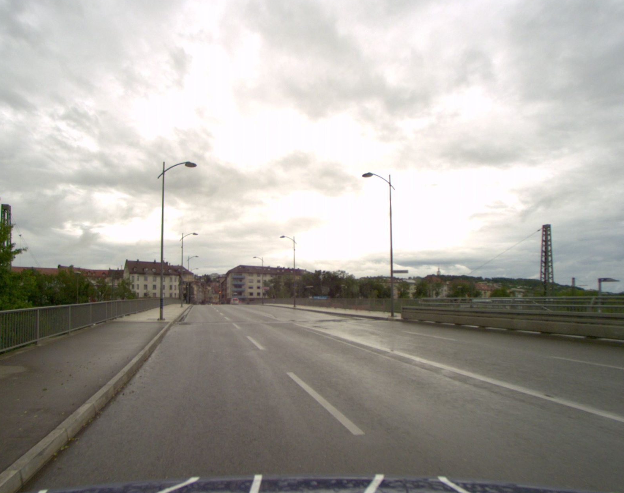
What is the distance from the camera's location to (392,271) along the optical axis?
73.7ft

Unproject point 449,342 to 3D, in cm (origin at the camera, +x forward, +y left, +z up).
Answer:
(1169, -416, -305)

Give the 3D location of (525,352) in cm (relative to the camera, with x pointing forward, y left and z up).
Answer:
(1000, -544, -279)

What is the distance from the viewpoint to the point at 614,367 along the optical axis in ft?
26.4

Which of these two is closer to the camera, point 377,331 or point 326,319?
point 377,331

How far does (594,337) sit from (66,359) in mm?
13966

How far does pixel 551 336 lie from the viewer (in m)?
12.3

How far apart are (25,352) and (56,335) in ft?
6.30

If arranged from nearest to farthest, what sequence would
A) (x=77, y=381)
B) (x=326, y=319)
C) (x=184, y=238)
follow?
(x=77, y=381) < (x=326, y=319) < (x=184, y=238)

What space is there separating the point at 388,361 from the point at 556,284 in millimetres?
31407

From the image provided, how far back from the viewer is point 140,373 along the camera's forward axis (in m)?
7.10

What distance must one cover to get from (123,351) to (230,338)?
14.4ft

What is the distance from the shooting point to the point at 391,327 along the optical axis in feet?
56.5

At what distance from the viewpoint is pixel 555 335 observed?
12118 millimetres

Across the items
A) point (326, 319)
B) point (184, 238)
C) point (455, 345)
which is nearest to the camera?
point (455, 345)

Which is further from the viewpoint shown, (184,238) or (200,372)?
(184,238)

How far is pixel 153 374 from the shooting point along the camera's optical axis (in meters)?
6.92

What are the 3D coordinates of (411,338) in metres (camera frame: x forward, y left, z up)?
(12.81, -3.33, -3.20)

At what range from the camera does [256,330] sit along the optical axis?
15.3m

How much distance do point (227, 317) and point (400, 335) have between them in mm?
13371

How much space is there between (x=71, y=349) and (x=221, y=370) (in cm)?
469

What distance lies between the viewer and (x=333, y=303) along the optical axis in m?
38.3
